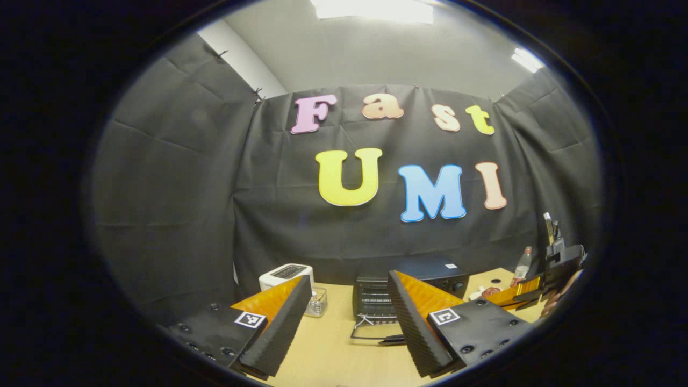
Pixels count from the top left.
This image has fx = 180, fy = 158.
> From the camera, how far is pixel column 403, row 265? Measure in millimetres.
The camera is 572 millimetres from pixel column 403, row 265.
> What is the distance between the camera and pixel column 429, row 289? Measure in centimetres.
It's 10.2 centimetres away.
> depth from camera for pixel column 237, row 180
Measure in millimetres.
Pixel column 237, row 180 sits about 910 millimetres away.
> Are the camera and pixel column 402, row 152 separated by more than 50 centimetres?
yes
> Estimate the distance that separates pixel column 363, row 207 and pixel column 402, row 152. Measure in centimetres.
Close to 40.8 centimetres.
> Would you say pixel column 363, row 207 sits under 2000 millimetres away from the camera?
yes
